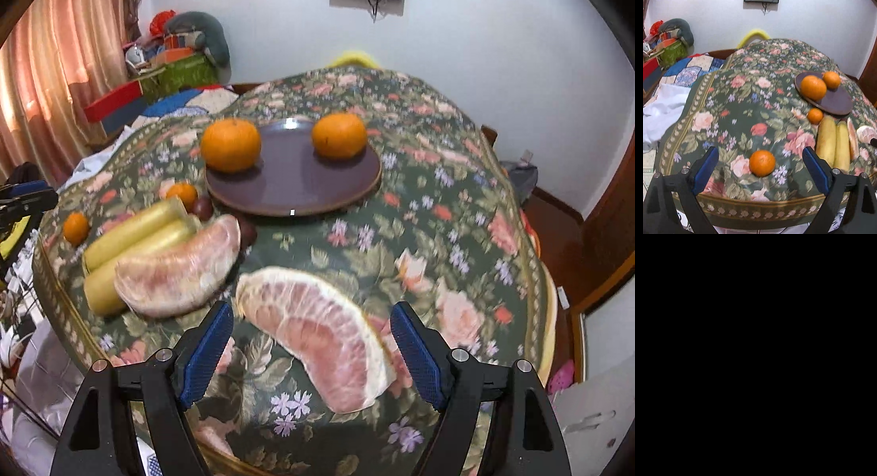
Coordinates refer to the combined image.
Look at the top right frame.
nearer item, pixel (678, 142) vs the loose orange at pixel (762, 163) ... The loose orange at pixel (762, 163).
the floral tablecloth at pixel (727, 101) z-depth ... 26.6 cm.
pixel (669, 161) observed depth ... 14.7 cm.
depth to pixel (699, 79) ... 32.0 cm.
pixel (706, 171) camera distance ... 7.4 cm.
